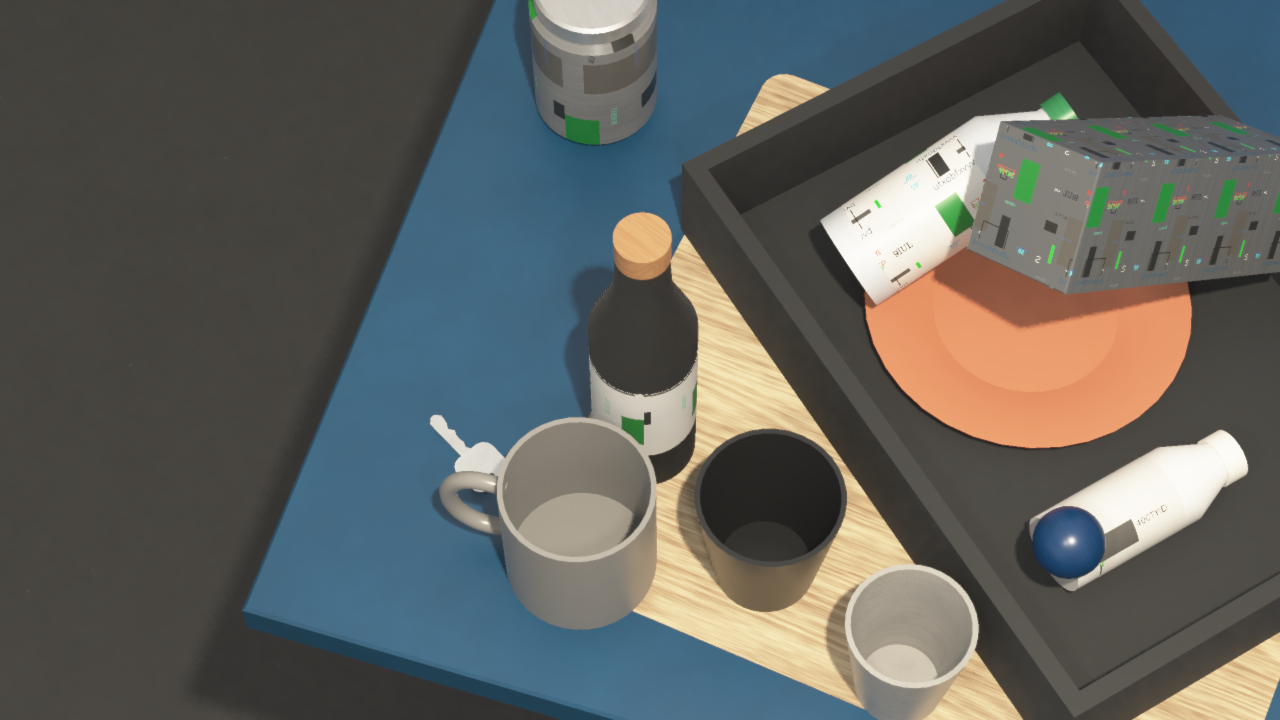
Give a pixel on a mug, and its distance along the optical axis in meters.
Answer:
(571, 514), 1.493 meters

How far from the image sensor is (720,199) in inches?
59.42

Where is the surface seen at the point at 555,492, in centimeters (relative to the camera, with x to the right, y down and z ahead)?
(-4.9, 7.6, 149.1)

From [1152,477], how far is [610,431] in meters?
0.307

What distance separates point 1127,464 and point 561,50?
0.409 m

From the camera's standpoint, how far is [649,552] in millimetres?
1430

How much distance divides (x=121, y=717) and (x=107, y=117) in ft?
2.236

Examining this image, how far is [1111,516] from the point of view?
4.723 feet

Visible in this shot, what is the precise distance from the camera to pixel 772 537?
148.5cm

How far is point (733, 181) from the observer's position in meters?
1.549

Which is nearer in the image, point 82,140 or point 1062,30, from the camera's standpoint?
point 1062,30

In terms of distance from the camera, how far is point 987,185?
1.394m

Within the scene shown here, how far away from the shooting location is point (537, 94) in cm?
160.6

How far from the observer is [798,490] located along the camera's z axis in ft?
4.769

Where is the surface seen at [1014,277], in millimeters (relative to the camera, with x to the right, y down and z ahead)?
(226, -50, 1562)

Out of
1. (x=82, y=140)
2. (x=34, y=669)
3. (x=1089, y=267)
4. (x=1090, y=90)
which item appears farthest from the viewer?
(x=82, y=140)

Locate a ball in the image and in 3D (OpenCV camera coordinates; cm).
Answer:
(1069, 542), at (23.1, 9.8, 139.3)

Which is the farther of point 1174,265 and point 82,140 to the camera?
point 82,140

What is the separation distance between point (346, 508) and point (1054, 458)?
41.3cm
